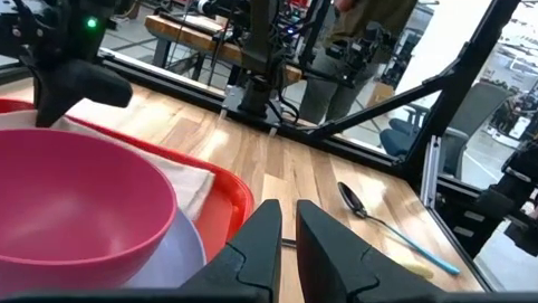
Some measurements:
If a curtain were drawn across the photo starting from the right edge, would the bowl at (41, 207) be hidden before the centre is?
Answer:
No.
Which direction of camera yaw, left or right, would take the bowl at (41, 207) farther from the middle of the image?
Answer:
Right.
